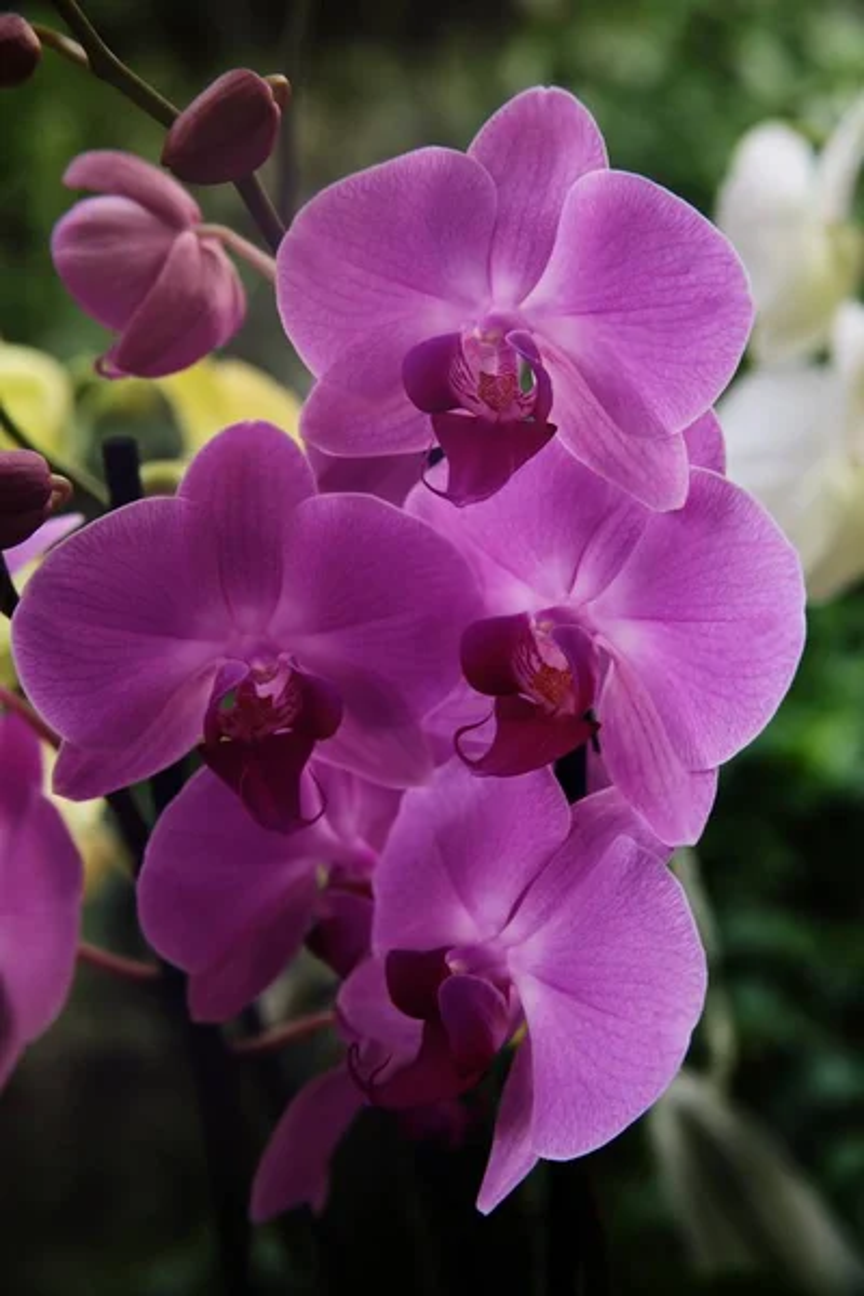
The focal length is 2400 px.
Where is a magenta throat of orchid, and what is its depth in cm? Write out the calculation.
Position in the image: (480, 405)
Endpoints: (476, 327), (487, 497)
Span in pixels = sqrt((487 - 476)**2 + (497 - 327)**2) = 170 px
Physical span ~ 3.5 cm
Depth = focal length * physical span / span in pixels = 2400 * 3.5 / 170 = 49.4 cm
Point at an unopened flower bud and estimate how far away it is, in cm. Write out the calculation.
Position in the image: (145, 266)
Endpoints: (87, 154), (193, 363)
Span in pixels = sqrt((193 - 87)**2 + (363 - 154)**2) = 234 px
Physical span ~ 5.2 cm
Depth = focal length * physical span / span in pixels = 2400 * 5.2 / 234 = 53.3 cm
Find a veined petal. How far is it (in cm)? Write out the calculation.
Position in the image: (605, 992)
Endpoints: (584, 1152), (627, 837)
Span in pixels = sqrt((627 - 584)**2 + (1152 - 837)**2) = 318 px
Physical span ~ 6.7 cm
Depth = focal length * physical span / span in pixels = 2400 * 6.7 / 318 = 50.6 cm
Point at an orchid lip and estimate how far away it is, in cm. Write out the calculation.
Position in the image: (268, 735)
Endpoints: (268, 662), (271, 828)
Span in pixels = sqrt((271 - 268)**2 + (828 - 662)**2) = 166 px
Physical span ~ 3.5 cm
Depth = focal length * physical span / span in pixels = 2400 * 3.5 / 166 = 50.6 cm
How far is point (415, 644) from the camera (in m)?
0.513
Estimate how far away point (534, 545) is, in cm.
50.9
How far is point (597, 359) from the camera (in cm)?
51.2
